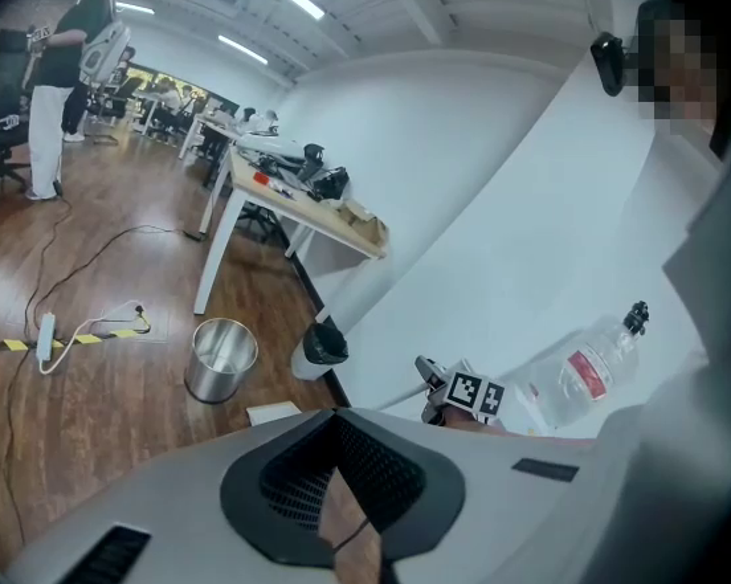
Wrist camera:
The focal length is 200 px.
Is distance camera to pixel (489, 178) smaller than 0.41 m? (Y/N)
N

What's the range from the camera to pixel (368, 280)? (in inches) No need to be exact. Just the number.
55

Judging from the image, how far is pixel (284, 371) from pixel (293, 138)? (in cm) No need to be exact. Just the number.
336

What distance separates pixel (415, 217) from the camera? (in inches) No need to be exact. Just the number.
50

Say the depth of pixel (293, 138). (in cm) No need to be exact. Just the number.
261

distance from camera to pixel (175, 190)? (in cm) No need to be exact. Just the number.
146

